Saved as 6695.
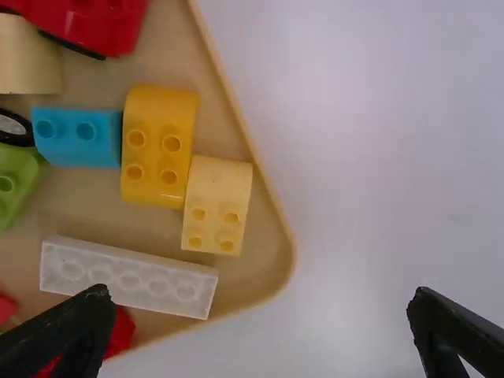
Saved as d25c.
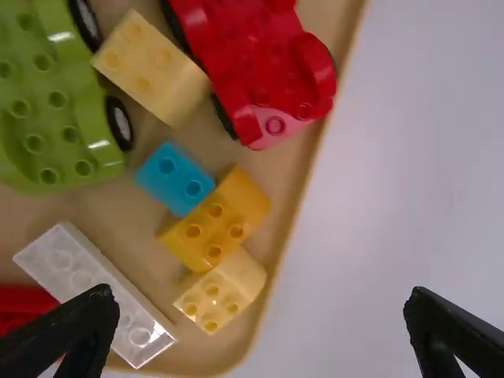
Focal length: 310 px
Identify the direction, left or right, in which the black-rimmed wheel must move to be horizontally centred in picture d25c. Right
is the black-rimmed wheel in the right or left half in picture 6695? Left
